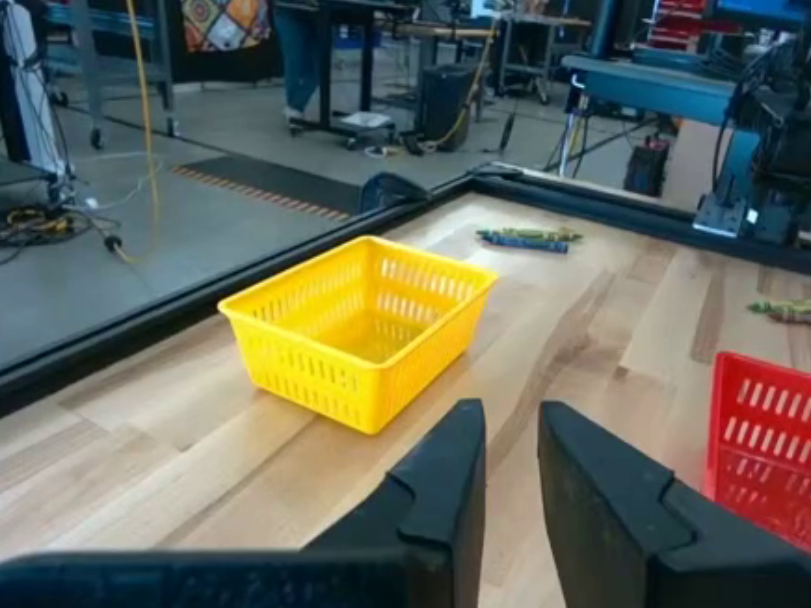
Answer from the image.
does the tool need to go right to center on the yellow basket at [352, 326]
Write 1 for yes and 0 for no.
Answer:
0
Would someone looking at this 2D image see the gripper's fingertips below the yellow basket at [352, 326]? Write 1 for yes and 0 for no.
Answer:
1.
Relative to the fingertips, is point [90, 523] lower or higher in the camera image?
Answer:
Point [90, 523] is lower in the camera image.
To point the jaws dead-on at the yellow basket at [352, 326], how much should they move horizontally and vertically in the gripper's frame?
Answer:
Move 9 centimetres to the left and 10 centimetres down.
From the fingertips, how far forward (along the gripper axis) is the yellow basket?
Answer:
32 centimetres ahead.
